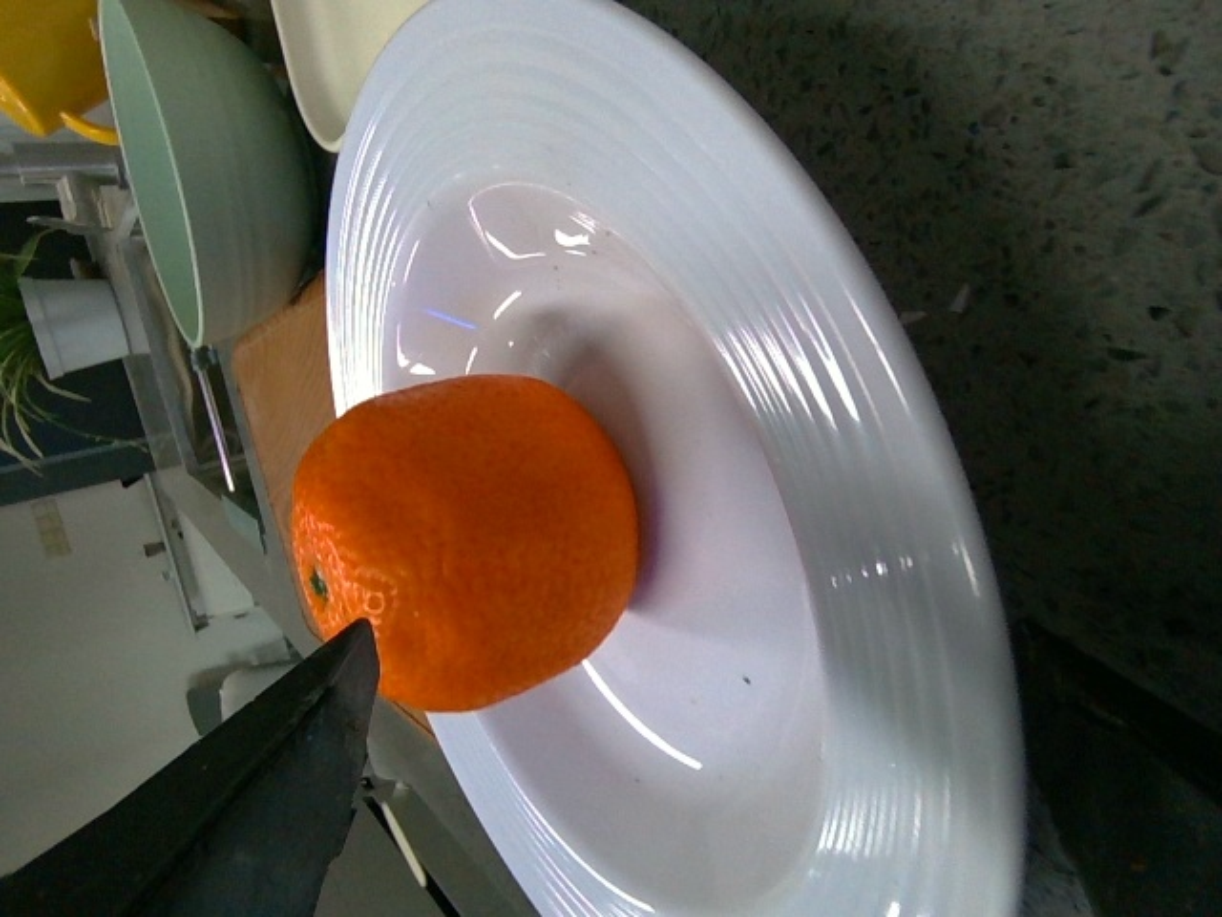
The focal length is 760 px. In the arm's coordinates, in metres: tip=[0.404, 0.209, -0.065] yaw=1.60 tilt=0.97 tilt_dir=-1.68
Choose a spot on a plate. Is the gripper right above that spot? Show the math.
Plate: pixel (787, 736)
Going straight down, the gripper lands at: (744, 607)
Gap right in the picture ≈ -0.009 m (measured in the arm's xy plane; from this camera angle, the point appears right of the landing spot)
Gap up in the picture ≈ -0.044 m
Picture right, in the arm's axes = (cos(yaw), sin(yaw)) = (cos(1.60), sin(1.60)) = (-0.029, 1.000)
Picture up, in the arm's axes = (-sin(yaw), cos(yaw)) = (-1.000, -0.029)
Move = gap right × picture right + gap up × picture up = -0.009 × (-0.029, 1.000) + (-0.044) × (-1.000, -0.029) = (0.044, -0.008) m
Goal = tip + move = (0.404, 0.209) + (0.044, -0.008) = (0.448, 0.201) m
Distance to move = √(0.044² + (-0.008)²) = 0.045 m
Lined up (within 0.02 m)? 0.045 ≥ 0.02, so no
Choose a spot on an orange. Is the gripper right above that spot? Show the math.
Orange: pixel (464, 507)
Going straight down, the gripper lands at: (744, 607)
Gap right in the picture ≈ -0.056 m
Gap up in the picture ≈ -0.003 m
Picture right, in the arm's axes = (cos(yaw), sin(yaw)) = (cos(1.60), sin(1.60)) = (-0.029, 1.000)
Picture up, in the arm's axes = (-sin(yaw), cos(yaw)) = (-1.000, -0.029)
Move = gap right × picture right + gap up × picture up = -0.056 × (-0.029, 1.000) + (-0.003) × (-1.000, -0.029) = (0.005, -0.056) m
Goal = tip + move = (0.404, 0.209) + (0.005, -0.056) = (0.409, 0.153) m
Distance to move = √(0.005² + (-0.056)²) = 0.056 m
Lined up (within 0.02 m)? 0.056 ≥ 0.02, so no
